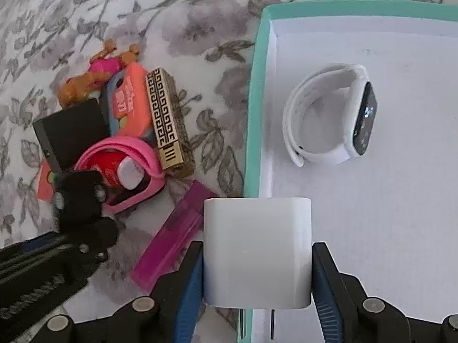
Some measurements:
Which one is closer up, the tray @ (450, 217) or the white charger @ (255, 241)? Answer in a sentence.
Looking at the tray @ (450, 217) and the white charger @ (255, 241), the camera sits closer to the white charger.
Does the white charger @ (255, 241) fit in 2.7 centimeters of space side to side? (yes/no)
No
Tell me how far into the scene the white smartwatch @ (335, 76) sits, measured from the camera. Answer in a sentence.
The white smartwatch @ (335, 76) has a depth from the camera of 15.8 centimeters.
